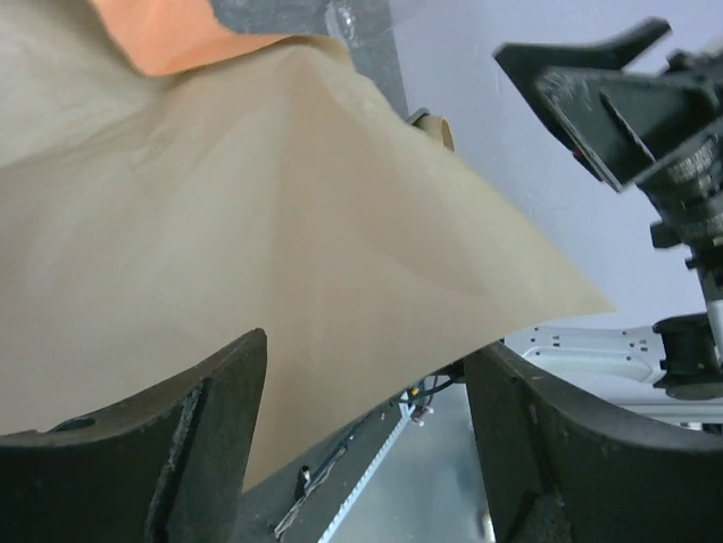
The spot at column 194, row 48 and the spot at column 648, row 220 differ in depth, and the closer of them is the spot at column 194, row 48.
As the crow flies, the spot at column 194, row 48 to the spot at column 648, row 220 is seventy-seven centimetres.
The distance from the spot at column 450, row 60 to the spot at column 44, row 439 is ninety-two centimetres.
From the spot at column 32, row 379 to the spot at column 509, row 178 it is eighty centimetres.
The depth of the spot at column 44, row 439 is five centimetres.
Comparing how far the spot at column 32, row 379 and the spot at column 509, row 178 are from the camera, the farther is the spot at column 509, row 178.
